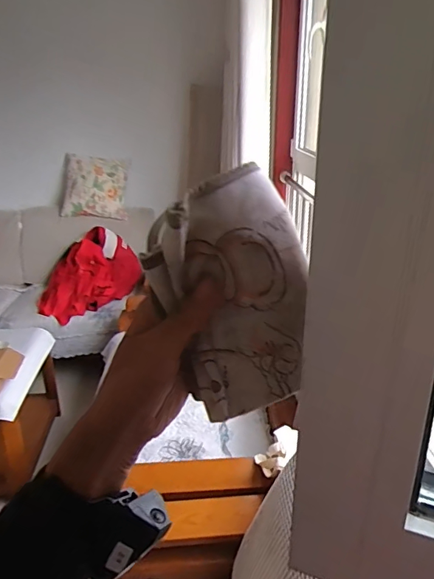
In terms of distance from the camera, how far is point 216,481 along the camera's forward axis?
4.417ft

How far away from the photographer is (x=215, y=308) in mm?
308

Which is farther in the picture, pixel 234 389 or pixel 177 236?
pixel 234 389

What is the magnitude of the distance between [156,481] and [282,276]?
1.197 m

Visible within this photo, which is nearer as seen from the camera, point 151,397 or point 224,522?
point 151,397

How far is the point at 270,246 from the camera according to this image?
0.948ft

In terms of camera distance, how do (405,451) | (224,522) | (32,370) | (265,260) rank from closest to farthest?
(405,451)
(265,260)
(224,522)
(32,370)

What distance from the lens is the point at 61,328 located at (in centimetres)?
270.6

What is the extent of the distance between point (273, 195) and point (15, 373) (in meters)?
1.835

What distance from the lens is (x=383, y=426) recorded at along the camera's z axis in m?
0.257

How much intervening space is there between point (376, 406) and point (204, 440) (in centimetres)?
152.1

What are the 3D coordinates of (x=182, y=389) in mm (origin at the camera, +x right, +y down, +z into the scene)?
(-24, 70, 326)

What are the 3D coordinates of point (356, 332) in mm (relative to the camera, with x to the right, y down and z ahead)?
(76, 23, 250)

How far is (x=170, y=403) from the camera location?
1.051ft

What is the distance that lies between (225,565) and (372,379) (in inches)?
44.06

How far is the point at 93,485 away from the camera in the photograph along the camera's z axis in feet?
1.041

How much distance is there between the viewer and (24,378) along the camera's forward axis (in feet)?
6.324

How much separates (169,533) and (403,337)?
3.683 feet

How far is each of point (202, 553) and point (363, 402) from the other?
1102 mm

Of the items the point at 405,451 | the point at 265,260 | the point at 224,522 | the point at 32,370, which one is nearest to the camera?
the point at 405,451

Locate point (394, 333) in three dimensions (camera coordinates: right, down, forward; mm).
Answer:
(94, 23, 241)

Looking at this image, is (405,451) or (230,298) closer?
(405,451)

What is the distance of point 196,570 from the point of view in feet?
3.823
